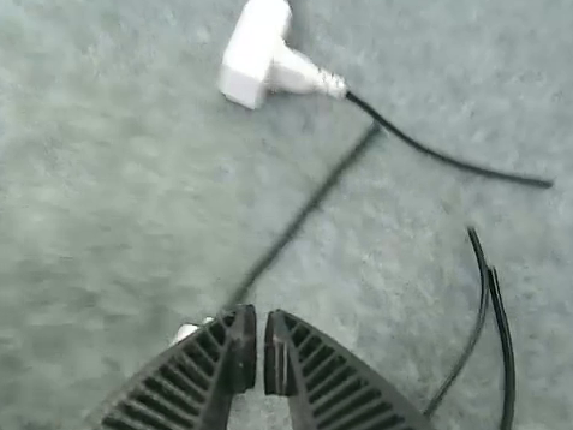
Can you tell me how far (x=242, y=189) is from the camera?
0.879 ft

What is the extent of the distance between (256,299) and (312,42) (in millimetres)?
145

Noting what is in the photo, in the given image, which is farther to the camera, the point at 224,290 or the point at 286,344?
the point at 224,290

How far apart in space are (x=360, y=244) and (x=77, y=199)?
0.14m

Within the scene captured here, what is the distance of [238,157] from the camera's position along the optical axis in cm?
27.3

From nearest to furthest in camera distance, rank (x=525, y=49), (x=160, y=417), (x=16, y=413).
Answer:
(x=160, y=417) < (x=16, y=413) < (x=525, y=49)

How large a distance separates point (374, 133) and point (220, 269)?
109mm

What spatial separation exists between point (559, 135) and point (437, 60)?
81 mm

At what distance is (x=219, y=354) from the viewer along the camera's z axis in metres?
0.11

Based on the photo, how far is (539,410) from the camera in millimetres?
257

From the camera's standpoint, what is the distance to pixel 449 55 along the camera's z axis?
31.2 cm

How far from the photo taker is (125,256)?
0.25m

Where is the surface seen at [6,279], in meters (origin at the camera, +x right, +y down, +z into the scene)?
(-0.121, 0.028, 0.239)

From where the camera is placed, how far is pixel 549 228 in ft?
0.95

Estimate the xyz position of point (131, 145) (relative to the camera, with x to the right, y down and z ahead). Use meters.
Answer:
(-0.075, -0.033, 0.266)

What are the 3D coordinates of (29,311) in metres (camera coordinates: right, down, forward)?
(-0.111, 0.042, 0.237)

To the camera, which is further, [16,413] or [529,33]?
[529,33]

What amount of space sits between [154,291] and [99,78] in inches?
4.33

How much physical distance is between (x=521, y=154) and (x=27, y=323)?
263 mm

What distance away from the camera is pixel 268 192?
0.27m

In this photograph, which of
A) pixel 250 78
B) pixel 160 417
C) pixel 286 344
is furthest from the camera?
pixel 250 78

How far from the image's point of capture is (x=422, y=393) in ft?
0.82

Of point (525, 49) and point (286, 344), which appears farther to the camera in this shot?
point (525, 49)
